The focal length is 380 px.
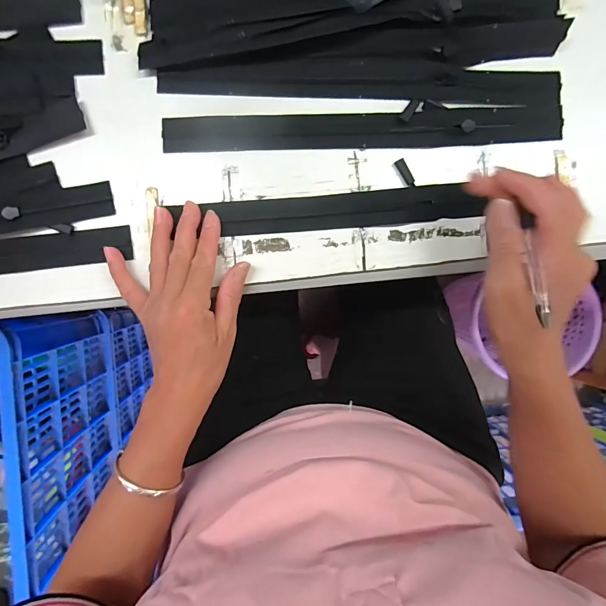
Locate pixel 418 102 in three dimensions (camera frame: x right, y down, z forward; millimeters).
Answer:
(100, -177, 330)

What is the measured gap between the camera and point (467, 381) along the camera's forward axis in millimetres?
521

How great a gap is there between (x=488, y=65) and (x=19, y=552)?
0.75 meters

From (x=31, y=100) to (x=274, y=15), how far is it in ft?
0.72

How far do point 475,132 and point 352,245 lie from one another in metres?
0.15

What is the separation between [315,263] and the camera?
0.34 meters

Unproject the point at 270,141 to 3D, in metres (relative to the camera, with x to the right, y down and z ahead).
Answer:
(-0.030, -0.145, 0.328)

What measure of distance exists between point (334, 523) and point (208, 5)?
1.438 feet

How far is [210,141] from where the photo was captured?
0.32 meters

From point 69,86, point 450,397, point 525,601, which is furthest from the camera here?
point 450,397

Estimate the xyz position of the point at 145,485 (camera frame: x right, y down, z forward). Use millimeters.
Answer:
(-133, 151, 314)

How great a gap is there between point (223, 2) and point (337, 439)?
1.316 ft

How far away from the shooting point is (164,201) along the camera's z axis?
1.054ft

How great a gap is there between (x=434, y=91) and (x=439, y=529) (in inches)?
13.71

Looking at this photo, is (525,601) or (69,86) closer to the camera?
(525,601)

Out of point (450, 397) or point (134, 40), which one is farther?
point (450, 397)

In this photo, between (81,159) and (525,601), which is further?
(81,159)

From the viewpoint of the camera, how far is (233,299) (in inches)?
12.43

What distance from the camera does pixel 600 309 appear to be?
2.781 ft

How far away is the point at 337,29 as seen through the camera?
31.6 centimetres

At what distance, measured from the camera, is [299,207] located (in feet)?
1.35

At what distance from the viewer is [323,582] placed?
24.2 centimetres

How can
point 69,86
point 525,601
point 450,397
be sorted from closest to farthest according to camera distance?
point 525,601 < point 69,86 < point 450,397
